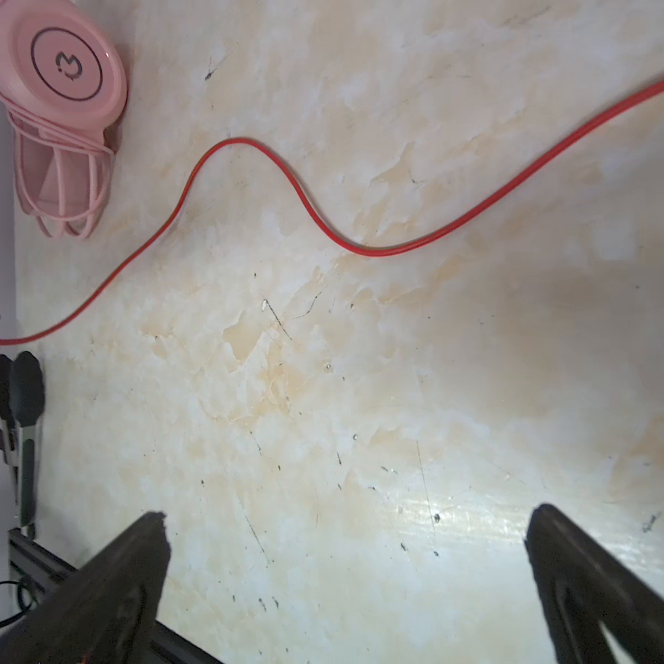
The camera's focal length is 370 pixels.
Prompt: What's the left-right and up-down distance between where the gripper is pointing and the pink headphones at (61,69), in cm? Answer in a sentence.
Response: Correction is 24.3 cm to the left and 12.0 cm up.

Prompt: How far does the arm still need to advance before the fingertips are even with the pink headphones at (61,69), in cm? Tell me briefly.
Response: Approx. 31.8 cm.

